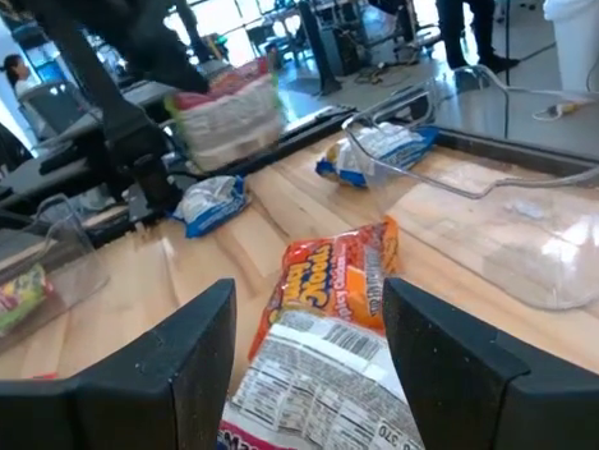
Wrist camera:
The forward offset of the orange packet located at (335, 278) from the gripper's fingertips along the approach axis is 0.181 metres.
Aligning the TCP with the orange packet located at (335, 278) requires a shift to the right.
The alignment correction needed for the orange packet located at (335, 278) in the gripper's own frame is 0.034 metres to the right and 0.092 metres down.
